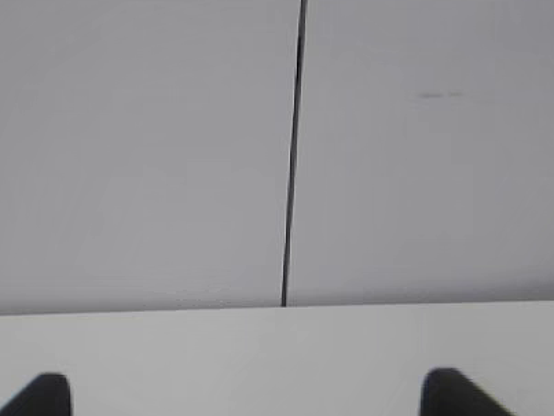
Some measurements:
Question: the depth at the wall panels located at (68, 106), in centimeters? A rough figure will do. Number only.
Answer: 57

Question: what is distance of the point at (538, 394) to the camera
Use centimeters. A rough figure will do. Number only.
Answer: 56

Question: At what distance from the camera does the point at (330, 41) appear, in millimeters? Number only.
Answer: 566

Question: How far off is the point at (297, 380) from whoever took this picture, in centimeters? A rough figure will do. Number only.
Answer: 56

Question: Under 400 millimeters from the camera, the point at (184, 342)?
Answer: No.

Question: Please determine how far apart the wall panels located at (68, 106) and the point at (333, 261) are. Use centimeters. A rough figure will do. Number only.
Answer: 29

